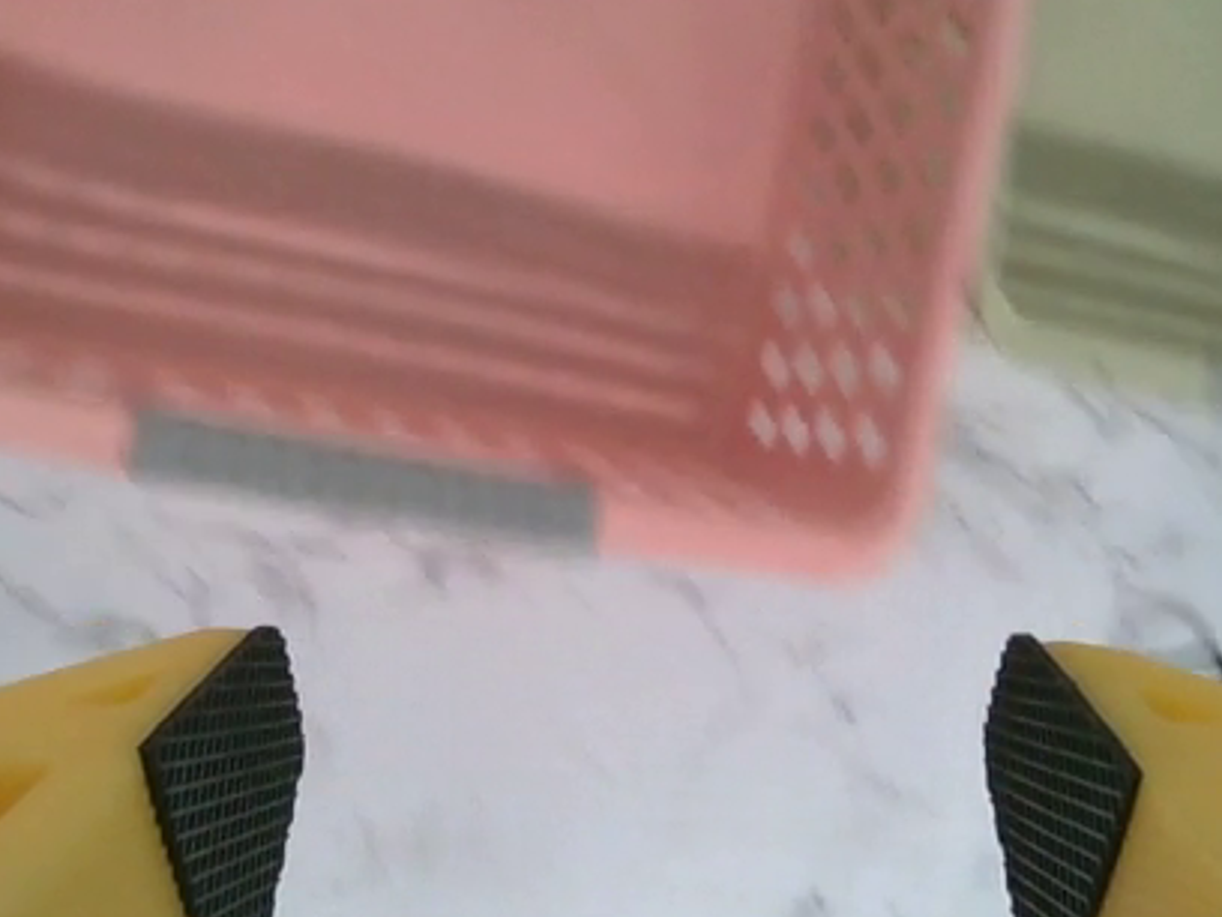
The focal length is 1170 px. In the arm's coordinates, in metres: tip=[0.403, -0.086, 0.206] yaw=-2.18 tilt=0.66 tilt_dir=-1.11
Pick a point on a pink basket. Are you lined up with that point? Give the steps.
Pink basket: pixel (199, 112)
Where the gripper would land if it went straight down: (419, 543)
Error right in the image ≈ -0.040 m
Error up in the image ≈ 0.089 m
Image right, in the arm's axes = (cos(yaw), sin(yaw)) = (cos(-2.18), sin(-2.18)) = (-0.572, -0.820)
Image up, in the arm's axes = (-sin(yaw), cos(yaw)) = (0.820, -0.572)
Move = error right * image right + error up * image up = -0.040 * (-0.572, -0.820) + 0.089 * (0.820, -0.572) = (0.096, -0.018) m
Target = tip + move = (0.403, -0.086) + (0.096, -0.018) = (0.499, -0.104) m
Distance to move = sqrt(0.096^2 + (-0.018)^2) = 0.098 m
Lined up (within 0.02 m)? 0.098 >= 0.02, so no
